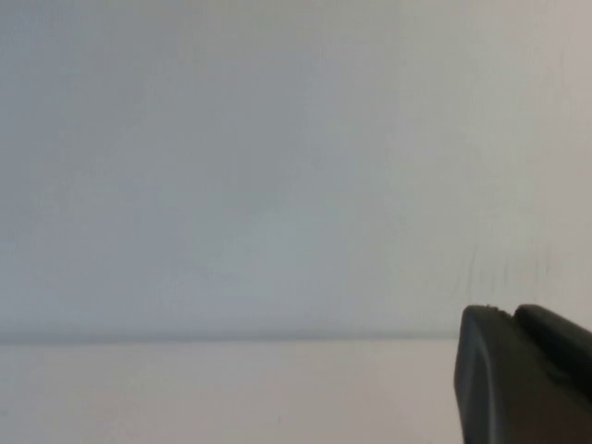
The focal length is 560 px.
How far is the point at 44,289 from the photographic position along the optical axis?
772 millimetres

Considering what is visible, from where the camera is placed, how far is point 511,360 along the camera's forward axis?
85mm

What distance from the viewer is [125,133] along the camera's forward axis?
69.3 centimetres

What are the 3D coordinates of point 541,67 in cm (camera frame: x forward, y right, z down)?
(66.3, 29.3, -19.1)

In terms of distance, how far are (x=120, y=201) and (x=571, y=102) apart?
0.574m

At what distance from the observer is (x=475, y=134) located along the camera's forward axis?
2.276 feet

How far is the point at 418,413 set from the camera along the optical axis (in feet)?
2.075

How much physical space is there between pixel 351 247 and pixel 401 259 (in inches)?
2.83

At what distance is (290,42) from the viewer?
65.0cm

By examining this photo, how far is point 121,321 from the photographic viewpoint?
798 millimetres

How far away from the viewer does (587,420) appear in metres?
0.067

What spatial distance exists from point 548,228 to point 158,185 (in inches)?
20.20

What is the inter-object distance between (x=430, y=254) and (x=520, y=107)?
216 mm

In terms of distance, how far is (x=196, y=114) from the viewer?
2.240 ft

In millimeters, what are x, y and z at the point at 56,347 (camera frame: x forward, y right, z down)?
(817, -341, 171)

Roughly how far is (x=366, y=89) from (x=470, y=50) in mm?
126

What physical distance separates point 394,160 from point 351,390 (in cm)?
29.1

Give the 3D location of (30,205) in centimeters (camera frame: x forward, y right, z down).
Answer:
(72.8, -33.9, -3.1)
